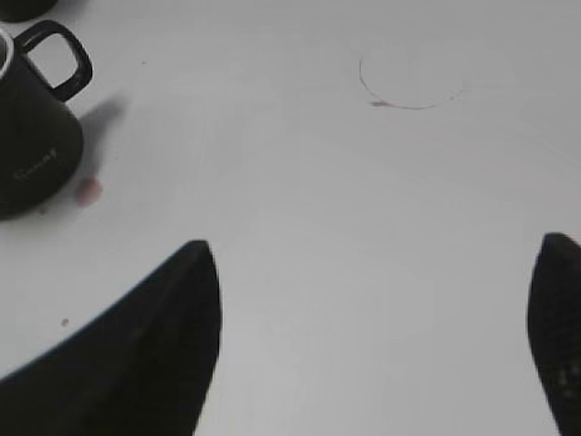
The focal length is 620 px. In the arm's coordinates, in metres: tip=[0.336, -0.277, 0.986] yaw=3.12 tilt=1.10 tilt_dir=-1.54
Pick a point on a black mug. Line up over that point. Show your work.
Black mug: at (15, 123)
Where the gripper would land: below the picture
Offset right in the picture ≈ -0.210 m
Offset up in the picture ≈ 0.179 m
Picture right, in the arm's axes = (cos(yaw), sin(yaw)) = (cos(3.12), sin(3.12)) = (-1.000, 0.022)
Picture up, in the arm's axes = (-sin(yaw), cos(yaw)) = (-0.022, -1.000)
Move = offset right · picture right + offset up · picture up = -0.210 · (-1.000, 0.022) + 0.179 · (-0.022, -1.000) = (0.206, -0.184) m
New position = tip + move = (0.336, -0.277) + (0.206, -0.184) = (0.542, -0.461) m
Length of the move = √(0.206² + (-0.184)²) = 0.276 m
Lined up before the move (within 0.02 m)? 0.276 ≥ 0.02, so no
